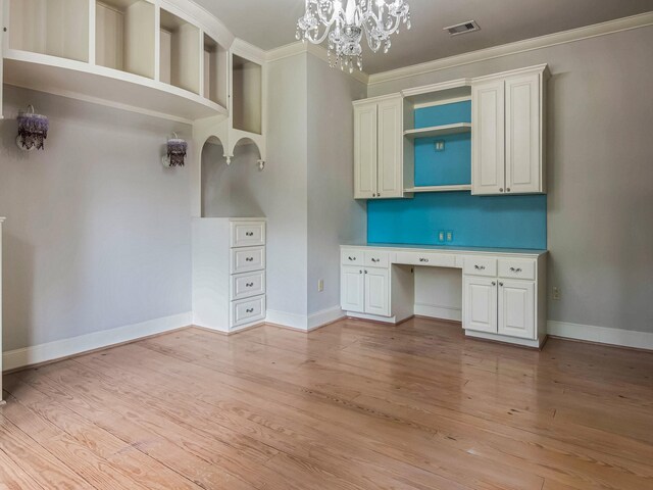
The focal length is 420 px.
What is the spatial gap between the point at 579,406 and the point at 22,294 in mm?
3825

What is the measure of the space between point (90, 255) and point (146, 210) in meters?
0.65

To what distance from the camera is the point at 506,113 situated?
381cm

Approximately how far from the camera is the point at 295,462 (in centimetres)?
194

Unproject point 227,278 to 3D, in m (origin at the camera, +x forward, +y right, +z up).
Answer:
(4.05, -0.95, -0.32)

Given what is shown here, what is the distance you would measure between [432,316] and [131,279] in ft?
10.1

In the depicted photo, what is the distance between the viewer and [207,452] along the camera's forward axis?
2027 mm

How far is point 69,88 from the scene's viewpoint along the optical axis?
3.12 meters

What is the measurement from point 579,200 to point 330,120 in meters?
2.48

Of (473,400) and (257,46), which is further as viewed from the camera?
(257,46)

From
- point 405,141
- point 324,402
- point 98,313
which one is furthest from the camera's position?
point 405,141

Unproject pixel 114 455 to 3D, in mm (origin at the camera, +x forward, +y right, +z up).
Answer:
(1999, -998, -993)

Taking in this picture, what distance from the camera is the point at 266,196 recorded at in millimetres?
4430

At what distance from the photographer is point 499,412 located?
243 cm

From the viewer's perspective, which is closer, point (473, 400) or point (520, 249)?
point (473, 400)

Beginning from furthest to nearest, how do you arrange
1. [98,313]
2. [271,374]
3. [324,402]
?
[98,313] → [271,374] → [324,402]

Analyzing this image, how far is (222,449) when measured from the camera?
2051 mm

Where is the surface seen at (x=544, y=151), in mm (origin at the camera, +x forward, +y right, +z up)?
(3777, 1940, 832)

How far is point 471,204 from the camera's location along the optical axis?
4.38m

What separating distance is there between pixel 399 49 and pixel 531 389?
3234mm

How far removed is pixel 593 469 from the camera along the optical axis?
6.20 ft

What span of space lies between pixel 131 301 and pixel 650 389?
4047 millimetres

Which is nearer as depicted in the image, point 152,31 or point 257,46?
point 152,31
